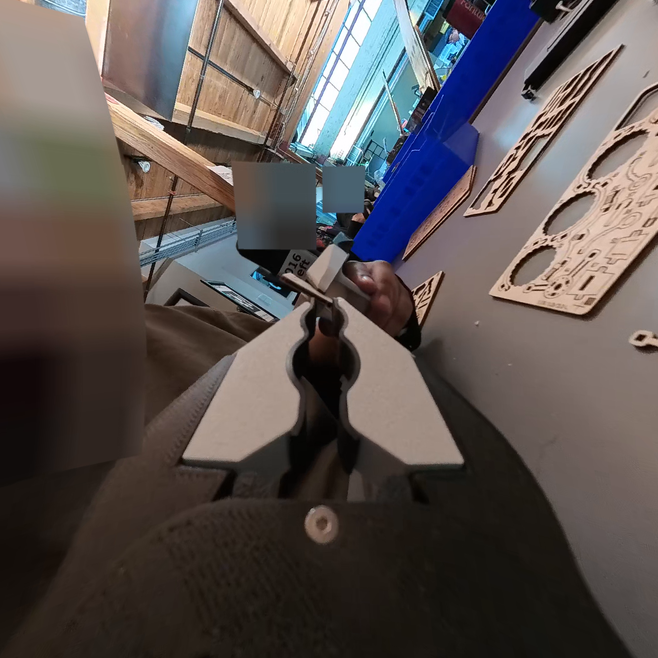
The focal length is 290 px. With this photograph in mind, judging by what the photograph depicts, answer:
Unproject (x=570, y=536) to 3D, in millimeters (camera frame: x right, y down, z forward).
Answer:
(87, 75, 106)

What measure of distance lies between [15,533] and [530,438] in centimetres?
30.1

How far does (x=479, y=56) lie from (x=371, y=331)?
94.8cm

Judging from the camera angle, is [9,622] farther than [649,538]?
Yes

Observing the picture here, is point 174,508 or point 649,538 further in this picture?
point 649,538

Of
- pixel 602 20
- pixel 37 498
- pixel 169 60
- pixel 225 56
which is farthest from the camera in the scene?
pixel 225 56

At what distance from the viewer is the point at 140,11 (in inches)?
71.42

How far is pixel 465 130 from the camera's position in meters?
0.548

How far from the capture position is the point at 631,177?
168 millimetres

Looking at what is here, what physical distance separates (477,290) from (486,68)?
31.17 inches

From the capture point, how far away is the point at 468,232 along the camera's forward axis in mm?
351

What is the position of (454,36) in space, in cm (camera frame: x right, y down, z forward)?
(183.7, -430.6, 422.6)

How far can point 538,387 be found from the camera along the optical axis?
151 millimetres

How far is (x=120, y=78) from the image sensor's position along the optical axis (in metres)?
1.994

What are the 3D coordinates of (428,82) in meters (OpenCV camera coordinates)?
(0.365, -0.904, 1.054)

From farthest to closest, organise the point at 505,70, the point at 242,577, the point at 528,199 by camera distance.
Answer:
the point at 505,70 → the point at 528,199 → the point at 242,577

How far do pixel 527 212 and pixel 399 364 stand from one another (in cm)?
24.9

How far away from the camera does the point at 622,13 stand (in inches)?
11.93

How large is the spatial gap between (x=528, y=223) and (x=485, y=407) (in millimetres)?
168

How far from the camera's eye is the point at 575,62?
34.3 centimetres

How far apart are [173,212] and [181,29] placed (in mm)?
2611

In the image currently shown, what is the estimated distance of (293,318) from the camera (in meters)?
0.114

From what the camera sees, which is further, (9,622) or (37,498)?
(37,498)
